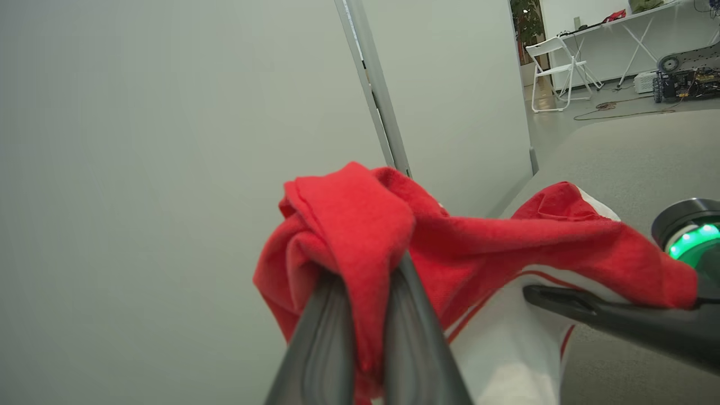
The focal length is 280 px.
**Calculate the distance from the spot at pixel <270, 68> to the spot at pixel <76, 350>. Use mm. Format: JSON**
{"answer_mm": 539}

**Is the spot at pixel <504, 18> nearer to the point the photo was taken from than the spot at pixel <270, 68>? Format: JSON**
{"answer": false}

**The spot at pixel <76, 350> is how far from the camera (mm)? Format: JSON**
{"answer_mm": 348}

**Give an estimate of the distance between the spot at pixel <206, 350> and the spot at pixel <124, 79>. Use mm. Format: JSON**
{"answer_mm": 451}

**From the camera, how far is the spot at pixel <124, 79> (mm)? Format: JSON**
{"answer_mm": 370}

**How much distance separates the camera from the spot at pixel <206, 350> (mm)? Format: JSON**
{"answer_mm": 462}

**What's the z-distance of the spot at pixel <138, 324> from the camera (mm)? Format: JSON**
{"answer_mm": 397}

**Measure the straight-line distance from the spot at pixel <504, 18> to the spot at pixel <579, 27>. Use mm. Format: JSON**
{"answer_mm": 3182}

